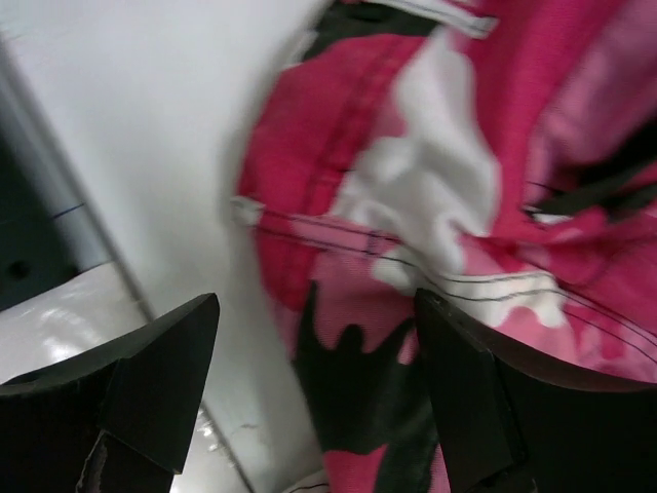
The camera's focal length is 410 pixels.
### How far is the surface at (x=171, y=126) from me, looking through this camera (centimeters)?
roughly 15.4 cm

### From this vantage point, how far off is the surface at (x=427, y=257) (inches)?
roughly 5.0 in

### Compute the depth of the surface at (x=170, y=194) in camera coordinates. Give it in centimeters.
roughly 15.5 cm

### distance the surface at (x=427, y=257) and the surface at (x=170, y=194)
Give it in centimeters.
roughly 9.9 cm

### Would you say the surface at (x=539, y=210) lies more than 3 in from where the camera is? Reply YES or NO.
YES

